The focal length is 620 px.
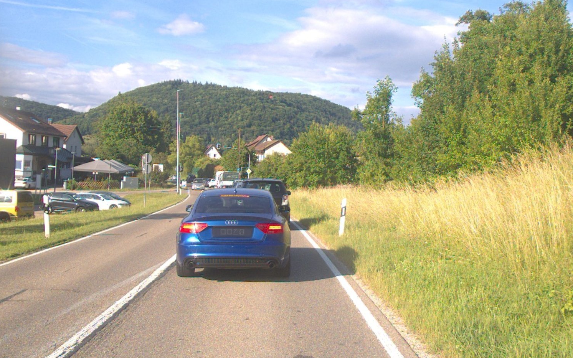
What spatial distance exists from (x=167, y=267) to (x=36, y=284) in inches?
96.9

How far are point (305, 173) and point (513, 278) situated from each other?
48.8m

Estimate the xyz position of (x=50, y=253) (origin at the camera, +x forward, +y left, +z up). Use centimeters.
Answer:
(1278, 485, -147)

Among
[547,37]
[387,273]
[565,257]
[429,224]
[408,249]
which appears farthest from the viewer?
[547,37]

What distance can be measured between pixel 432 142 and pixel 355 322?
58.2 ft

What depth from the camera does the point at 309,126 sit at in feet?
192

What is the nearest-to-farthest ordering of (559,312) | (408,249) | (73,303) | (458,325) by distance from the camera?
(458,325) < (559,312) < (73,303) < (408,249)

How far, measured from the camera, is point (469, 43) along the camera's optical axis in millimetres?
30086

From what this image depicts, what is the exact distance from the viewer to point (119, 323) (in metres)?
6.70

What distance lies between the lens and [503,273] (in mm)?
8469

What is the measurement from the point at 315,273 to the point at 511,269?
326 centimetres

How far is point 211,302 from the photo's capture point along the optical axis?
8.01 metres

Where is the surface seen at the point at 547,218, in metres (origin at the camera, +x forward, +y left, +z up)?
(10.11, -4.27, -0.63)

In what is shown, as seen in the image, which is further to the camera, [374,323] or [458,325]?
[374,323]

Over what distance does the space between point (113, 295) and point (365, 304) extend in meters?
3.30

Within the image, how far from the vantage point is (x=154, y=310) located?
7355 mm

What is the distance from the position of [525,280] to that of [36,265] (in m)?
8.20

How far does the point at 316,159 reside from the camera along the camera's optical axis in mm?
58106

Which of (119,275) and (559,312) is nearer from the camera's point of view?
(559,312)

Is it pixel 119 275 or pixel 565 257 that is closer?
pixel 565 257

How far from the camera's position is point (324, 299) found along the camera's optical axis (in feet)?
26.9

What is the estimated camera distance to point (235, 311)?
7243mm

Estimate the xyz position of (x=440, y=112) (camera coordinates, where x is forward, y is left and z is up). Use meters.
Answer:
(23.90, -5.95, 2.45)
